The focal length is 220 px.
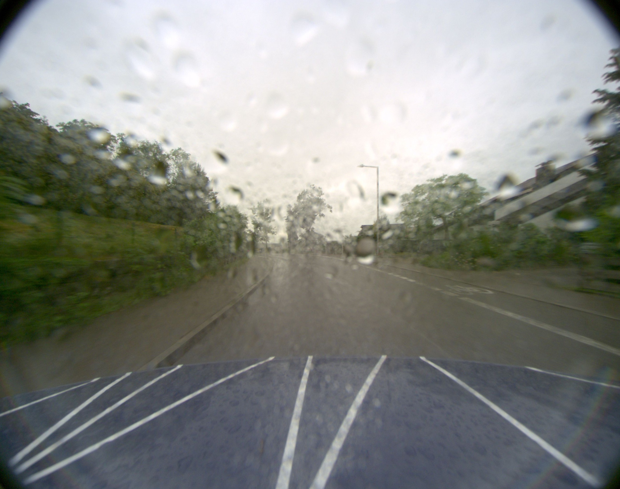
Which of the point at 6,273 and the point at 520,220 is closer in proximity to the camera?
the point at 6,273

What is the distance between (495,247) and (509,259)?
761 mm

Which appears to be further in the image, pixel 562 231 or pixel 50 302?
pixel 562 231

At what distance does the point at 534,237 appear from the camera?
9629 millimetres

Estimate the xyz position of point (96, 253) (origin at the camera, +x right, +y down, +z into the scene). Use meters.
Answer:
(-5.90, 0.19, 5.98)

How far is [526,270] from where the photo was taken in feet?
30.3

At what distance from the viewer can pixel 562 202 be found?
13.1m

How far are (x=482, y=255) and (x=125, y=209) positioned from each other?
22.0 meters

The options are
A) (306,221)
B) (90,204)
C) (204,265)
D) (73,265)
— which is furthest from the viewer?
(306,221)

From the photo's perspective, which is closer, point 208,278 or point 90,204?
point 208,278

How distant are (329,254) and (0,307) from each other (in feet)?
94.3

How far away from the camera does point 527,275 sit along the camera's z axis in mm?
8282

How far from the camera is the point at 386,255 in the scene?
19.3m

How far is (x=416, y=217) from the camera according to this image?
19.2m

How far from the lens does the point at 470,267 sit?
965 cm

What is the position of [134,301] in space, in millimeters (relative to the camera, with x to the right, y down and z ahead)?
(-4587, 1426, 5653)

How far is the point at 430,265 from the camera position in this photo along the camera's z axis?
1181cm

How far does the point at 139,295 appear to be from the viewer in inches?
227

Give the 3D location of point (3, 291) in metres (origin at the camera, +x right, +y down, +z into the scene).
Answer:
(-4.63, 0.68, 3.28)

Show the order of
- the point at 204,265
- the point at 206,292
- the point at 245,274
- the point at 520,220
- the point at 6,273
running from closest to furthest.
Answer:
the point at 6,273, the point at 206,292, the point at 204,265, the point at 245,274, the point at 520,220

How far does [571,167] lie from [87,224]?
30338mm

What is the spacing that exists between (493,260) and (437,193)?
33.8ft

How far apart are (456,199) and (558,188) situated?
6.47 m
